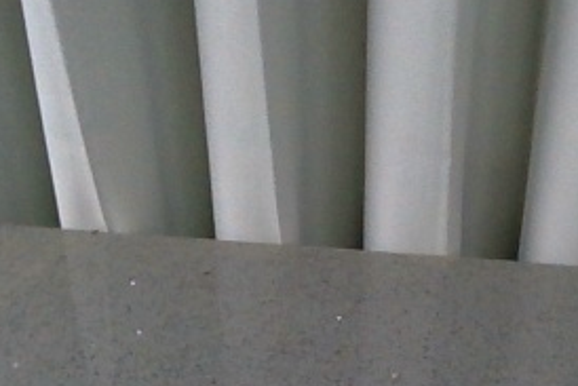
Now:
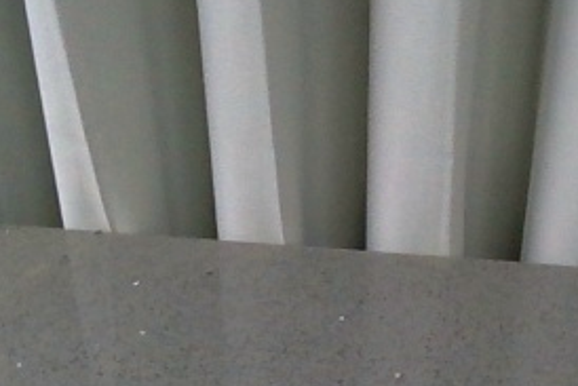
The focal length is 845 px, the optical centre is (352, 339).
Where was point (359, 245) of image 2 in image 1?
[357, 245]
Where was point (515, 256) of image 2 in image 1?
[513, 255]
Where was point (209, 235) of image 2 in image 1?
[207, 234]
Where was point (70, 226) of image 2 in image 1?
[67, 226]
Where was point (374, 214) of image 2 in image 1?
[372, 213]
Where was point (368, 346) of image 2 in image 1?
[365, 346]
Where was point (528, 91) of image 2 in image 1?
[525, 90]
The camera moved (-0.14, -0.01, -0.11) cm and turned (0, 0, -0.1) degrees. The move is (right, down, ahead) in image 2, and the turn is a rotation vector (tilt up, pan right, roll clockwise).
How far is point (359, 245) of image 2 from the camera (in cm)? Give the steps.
In image 1: (357, 245)
Lens distortion: small
With the camera's turn undone = (357, 245) rotated by (0, 0, 0.1) degrees = (357, 245)
Shift in x = 357 − 359 = -2 px, too small to triangulate
Estimated depth ≈ 75.5 cm
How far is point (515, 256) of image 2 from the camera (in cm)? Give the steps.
In image 1: (513, 255)
Lens distortion: small
With the camera's turn undone = (513, 255) rotated by (0, 0, 0.1) degrees = (513, 255)
Shift in x = 513 − 515 = -2 px, too small to triangulate
Estimated depth ≈ 74.6 cm
